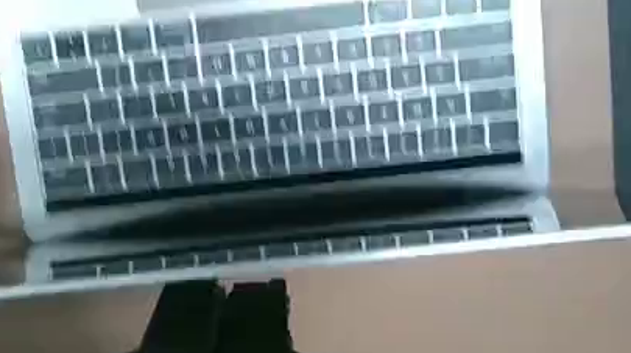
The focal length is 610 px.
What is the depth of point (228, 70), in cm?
33.8
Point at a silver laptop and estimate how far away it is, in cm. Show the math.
Pixel: (267, 20)
Edges: (2, 82), (540, 15)
Span in the image = √((540 − 2)² + (82 − 15)²) = 542 px
Real span ≈ 30.4 cm
Distance from the camera = focal length × real span / span in the image = 610 × 30.4 / 542 = 34.2 cm
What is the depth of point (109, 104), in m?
0.34
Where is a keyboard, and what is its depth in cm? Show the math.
Pixel: (201, 101)
Edges: (33, 120), (515, 70)
Span in the image = √((515 − 33)² + (120 − 70)²) = 485 px
Real span ≈ 27.4 cm
Distance from the camera = focal length × real span / span in the image = 610 × 27.4 / 485 = 34.5 cm
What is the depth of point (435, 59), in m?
0.34
